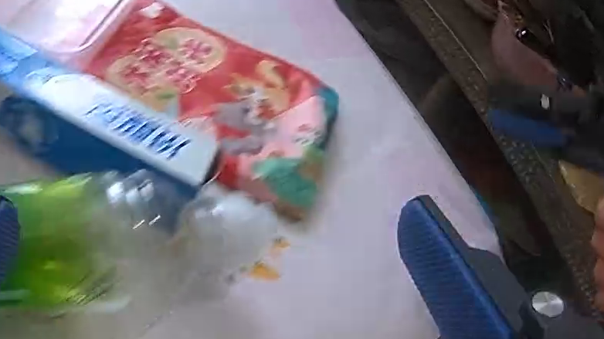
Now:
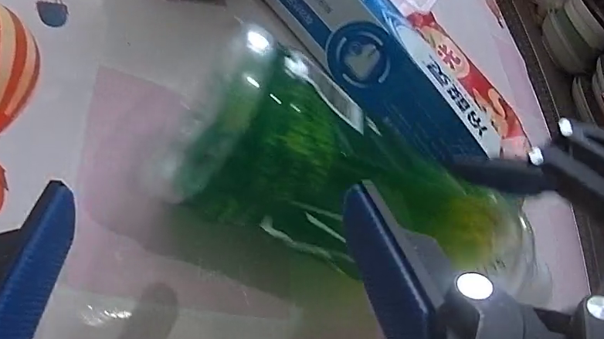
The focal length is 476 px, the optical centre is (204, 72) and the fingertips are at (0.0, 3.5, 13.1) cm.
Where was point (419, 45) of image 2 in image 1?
[82, 90]
